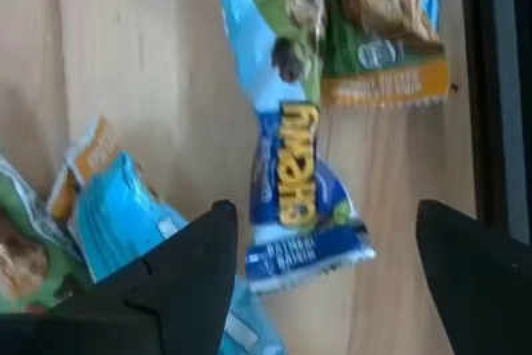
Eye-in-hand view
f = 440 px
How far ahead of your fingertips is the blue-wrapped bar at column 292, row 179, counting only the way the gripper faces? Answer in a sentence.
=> Along where the gripper points, the separation between its tips and the blue-wrapped bar at column 292, row 179 is 1.0 cm.
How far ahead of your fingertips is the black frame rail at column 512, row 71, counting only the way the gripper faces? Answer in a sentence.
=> Along where the gripper points, the separation between its tips and the black frame rail at column 512, row 71 is 3.8 cm.
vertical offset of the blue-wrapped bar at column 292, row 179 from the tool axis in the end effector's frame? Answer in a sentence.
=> In the tool frame, the up-or-down offset from the tool line to the blue-wrapped bar at column 292, row 179 is 0.7 cm up.
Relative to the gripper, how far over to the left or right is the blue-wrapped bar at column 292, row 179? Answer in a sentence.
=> For the fingers to line up with the blue-wrapped bar at column 292, row 179, the hand should shift 1.1 cm to the left.
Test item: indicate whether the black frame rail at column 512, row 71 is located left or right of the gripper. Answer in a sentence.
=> From the hand's current position, the black frame rail at column 512, row 71 is to the right.
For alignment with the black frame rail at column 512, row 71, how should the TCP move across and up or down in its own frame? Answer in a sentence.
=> Move the gripper 5.7 cm to the right and 3.1 cm up.
